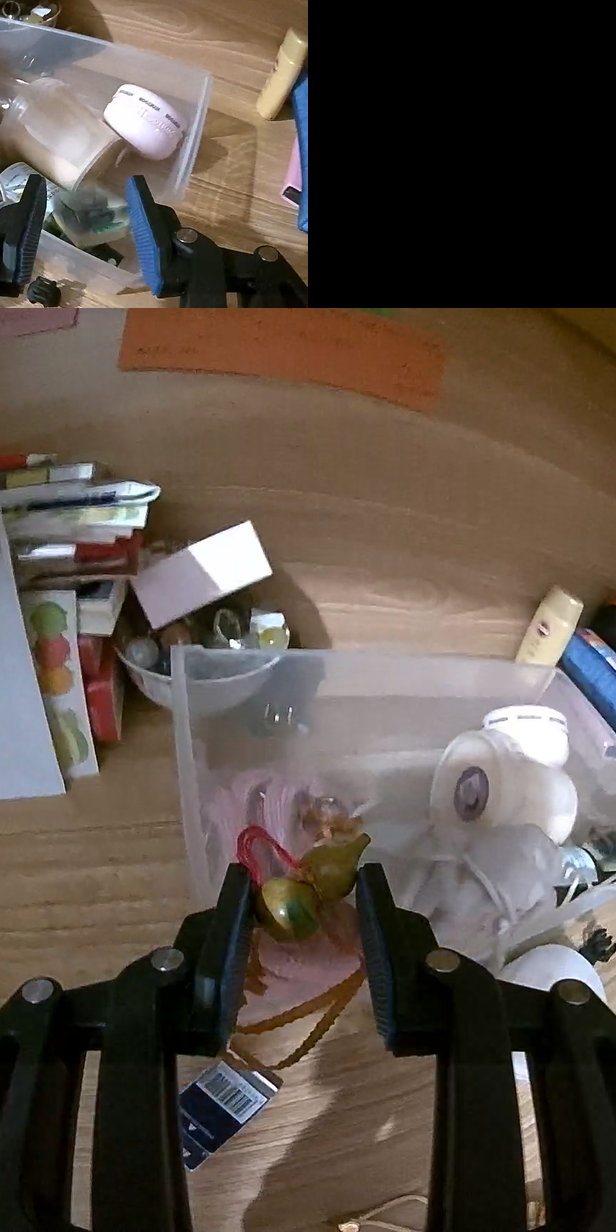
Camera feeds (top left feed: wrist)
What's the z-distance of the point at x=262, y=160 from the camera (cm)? 25.9 centimetres
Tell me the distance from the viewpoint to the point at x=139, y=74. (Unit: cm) 21.8 centimetres
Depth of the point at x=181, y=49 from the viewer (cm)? 31.8 centimetres
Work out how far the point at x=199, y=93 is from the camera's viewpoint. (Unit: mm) 213 millimetres
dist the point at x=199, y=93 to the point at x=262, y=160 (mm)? 102 millimetres
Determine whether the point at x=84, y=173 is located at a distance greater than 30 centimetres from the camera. no
